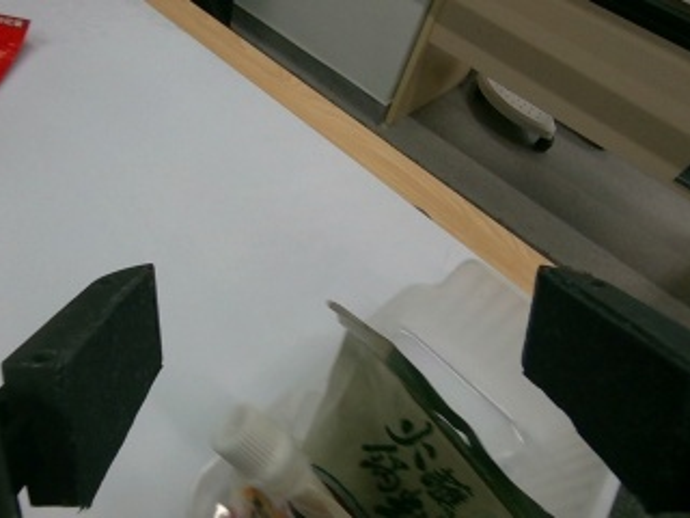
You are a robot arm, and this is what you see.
Input: Camera distance of the small white cap at 255,443?
(A) 28.4 centimetres
(B) 13.3 centimetres
Output: B
Input: How much further away from here is the surface at 249,126 than the surface at 292,257?
(A) 4.3 centimetres
(B) 9.4 centimetres
(C) 20.4 centimetres
Output: B
Input: Distance, the small white cap at 255,443 to the surface at 130,301?
(A) 7.1 centimetres
(B) 10.1 centimetres
Output: A
Input: ok so the surface at 130,301 and the surface at 410,236, which one is further away from the camera in this shot
(A) the surface at 130,301
(B) the surface at 410,236
Output: B
